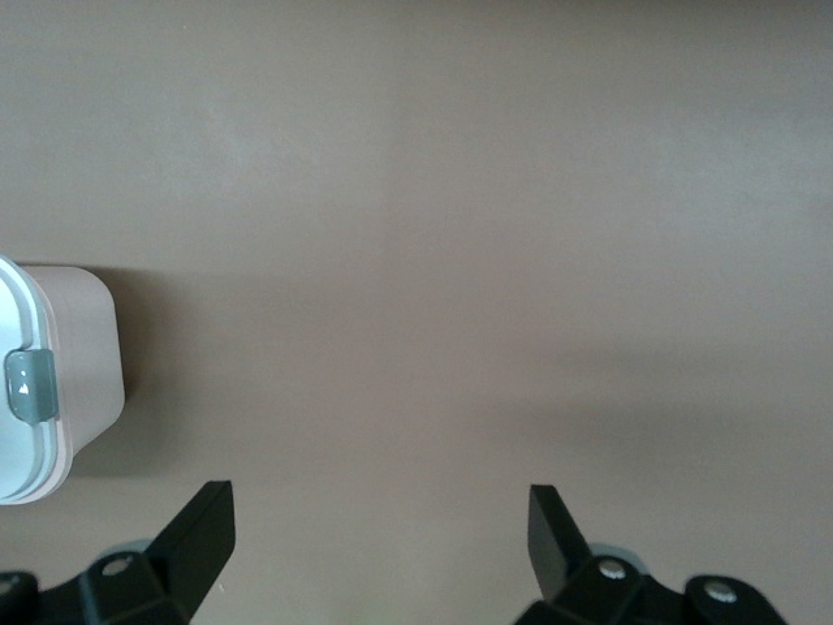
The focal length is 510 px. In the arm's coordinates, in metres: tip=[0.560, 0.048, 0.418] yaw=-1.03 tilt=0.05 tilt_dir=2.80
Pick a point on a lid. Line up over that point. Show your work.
Lid: at (27, 389)
Where the gripper would land: (420, 312)
Gap right in the picture ~ -0.338 m
Gap up in the picture ~ -0.040 m
Picture right, in the arm's axes = (cos(yaw), sin(yaw)) = (cos(-1.03), sin(-1.03)) = (0.515, -0.857)
Picture up, in the arm's axes = (-sin(yaw), cos(yaw)) = (0.857, 0.515)
Move = gap right * picture right + gap up * picture up = -0.338 * (0.515, -0.857) + (-0.040) * (0.857, 0.515) = (-0.208, 0.269) m
New position = tip + move = (0.560, 0.048) + (-0.208, 0.269) = (0.352, 0.317) m
Length of the move = sqrt((-0.208)**2 + 0.269**2) = 0.340 m
Lined up to begin with (within 0.02 m)? 0.340 >= 0.02, so no
